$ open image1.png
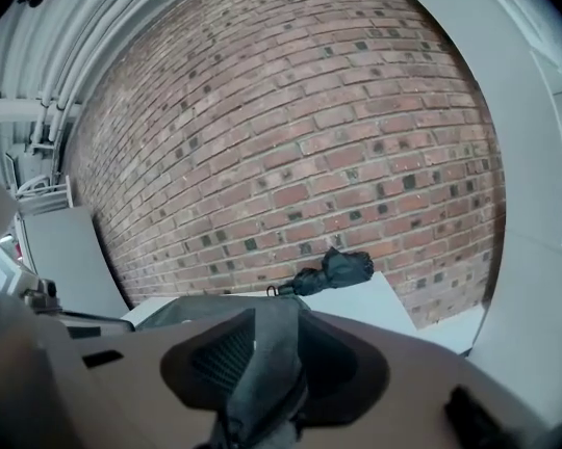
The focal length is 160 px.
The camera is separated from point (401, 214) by 42.0 centimetres.
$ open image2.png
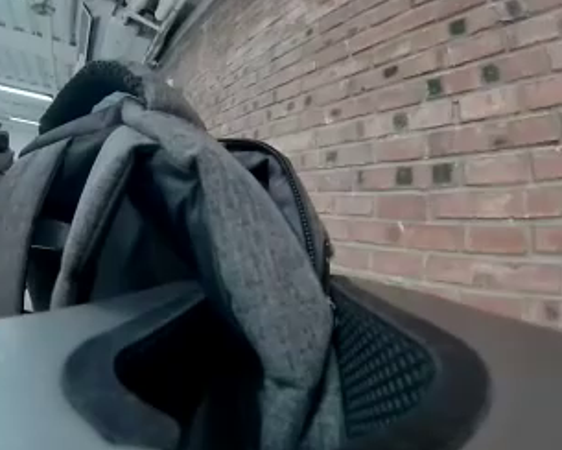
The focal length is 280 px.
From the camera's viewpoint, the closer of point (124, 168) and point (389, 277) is point (124, 168).
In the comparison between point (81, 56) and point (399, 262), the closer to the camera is point (399, 262).
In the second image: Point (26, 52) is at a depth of 237.9 centimetres.
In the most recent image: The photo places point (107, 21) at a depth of 167.2 centimetres.
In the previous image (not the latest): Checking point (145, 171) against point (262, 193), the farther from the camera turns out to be point (145, 171).
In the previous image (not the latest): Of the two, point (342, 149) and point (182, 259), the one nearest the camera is point (342, 149).
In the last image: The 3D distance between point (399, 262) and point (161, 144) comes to 56.7 centimetres.
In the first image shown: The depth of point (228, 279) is 59.1 centimetres.
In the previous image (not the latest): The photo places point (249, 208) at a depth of 50.9 centimetres.
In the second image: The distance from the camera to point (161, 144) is 9.7 centimetres.
